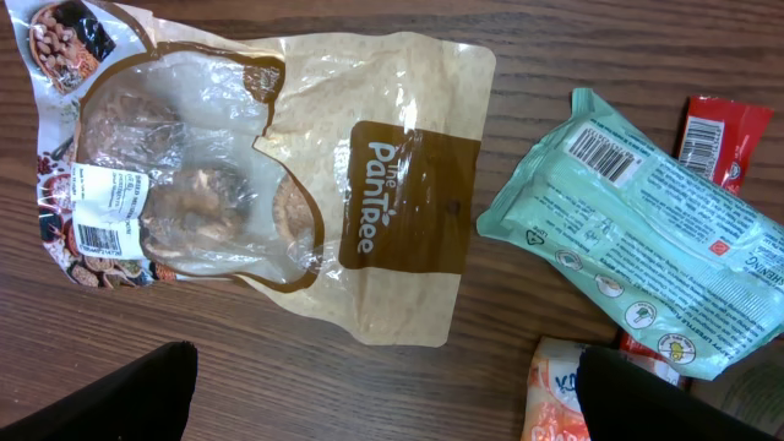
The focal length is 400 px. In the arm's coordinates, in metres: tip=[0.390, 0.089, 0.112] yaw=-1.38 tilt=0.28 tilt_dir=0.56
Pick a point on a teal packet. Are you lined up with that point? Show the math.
Teal packet: pixel (659, 244)
Going straight down, the gripper lands at: (411, 254)
Gap right in the image ≈ 0.106 m
Gap up in the image ≈ 0.012 m
Image right, in the arm's axes = (cos(yaw), sin(yaw)) = (cos(-1.38), sin(-1.38)) = (0.190, -0.982)
Image up, in the arm's axes = (-sin(yaw), cos(yaw)) = (0.982, 0.190)
Move = gap right · image right + gap up · image up = 0.106 · (0.190, -0.982) + 0.012 · (0.982, 0.190) = (0.032, -0.102) m
Goal = tip + move = (0.390, 0.089) + (0.032, -0.102) = (0.422, -0.013) m
Length of the move = √(0.032² + (-0.102)²) = 0.107 m
Lined up (within 0.02 m)? 0.107 ≥ 0.02, so no
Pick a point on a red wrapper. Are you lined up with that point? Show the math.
Red wrapper: pixel (725, 124)
Going straight down, the gripper lands at: (411, 254)
Gap right in the image ≈ 0.142 m
Gap up in the image ≈ 0.063 m
Image right, in the arm's axes = (cos(yaw), sin(yaw)) = (cos(-1.38), sin(-1.38)) = (0.190, -0.982)
Image up, in the arm's axes = (-sin(yaw), cos(yaw)) = (0.982, 0.190)
Move = gap right · image right + gap up · image up = 0.142 · (0.190, -0.982) + 0.063 · (0.982, 0.190) = (0.089, -0.127) m
Goal = tip + move = (0.390, 0.089) + (0.089, -0.127) = (0.479, -0.038) m
Length of the move = √(0.089² + (-0.127)²) = 0.155 m
Lined up (within 0.02 m)? 0.155 ≥ 0.02, so no
